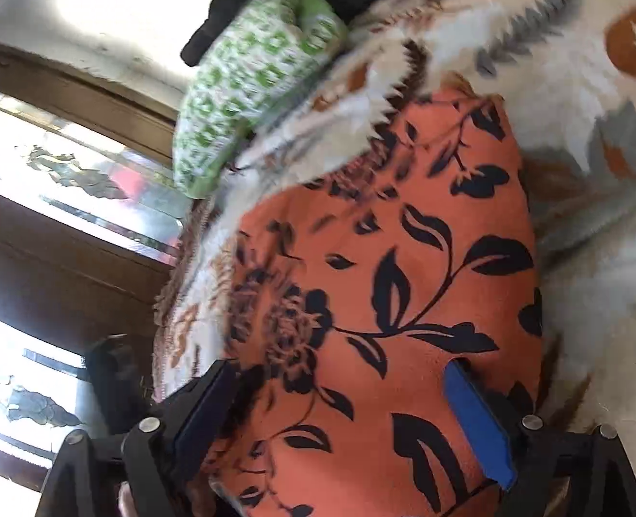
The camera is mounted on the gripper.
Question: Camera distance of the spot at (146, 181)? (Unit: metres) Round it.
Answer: Looks like 0.98 metres.

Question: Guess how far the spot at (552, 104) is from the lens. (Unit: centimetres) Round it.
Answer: Its depth is about 13 centimetres.

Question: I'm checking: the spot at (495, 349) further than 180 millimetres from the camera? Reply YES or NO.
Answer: NO.

